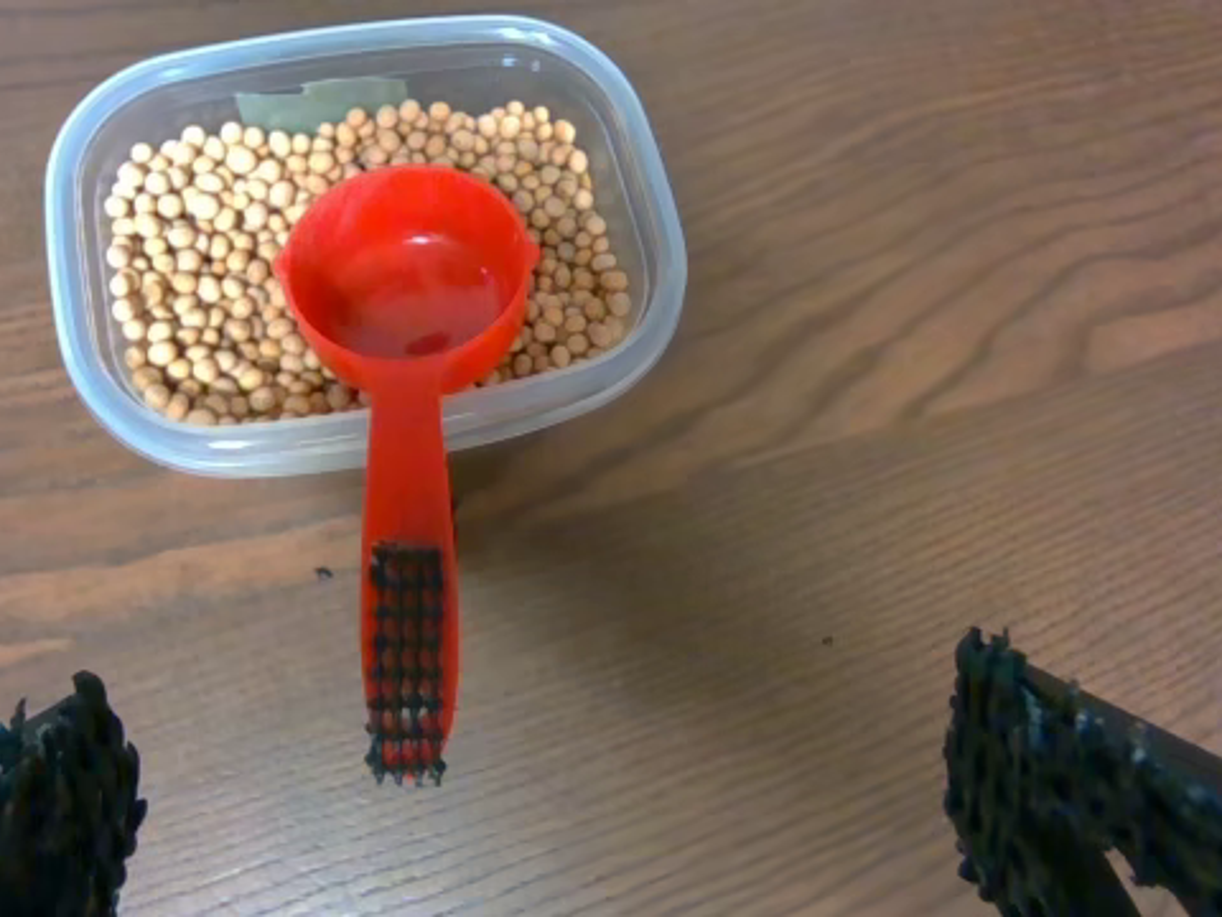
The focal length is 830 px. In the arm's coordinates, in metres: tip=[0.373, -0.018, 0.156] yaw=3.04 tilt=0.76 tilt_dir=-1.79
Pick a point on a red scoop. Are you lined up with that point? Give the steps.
Red scoop: at (406, 281)
Going straight down, the gripper lands at: (461, 740)
Error right in the image ≈ -0.021 m
Error up in the image ≈ 0.126 m
Image right, in the arm's axes = (cos(yaw), sin(yaw)) = (cos(3.04), sin(3.04)) = (-0.995, 0.101)
Image up, in the arm's axes = (-sin(yaw), cos(yaw)) = (-0.101, -0.995)
Move = error right × image right + error up × image up = -0.021 × (-0.995, 0.101) + 0.126 × (-0.101, -0.995) = (0.008, -0.127) m
Target = tip + move = (0.373, -0.018) + (0.008, -0.127) = (0.381, -0.145) m
Length of the move = √(0.008² + (-0.127)²) = 0.127 m
Lined up (within 0.02 m)? 0.127 ≥ 0.02, so no
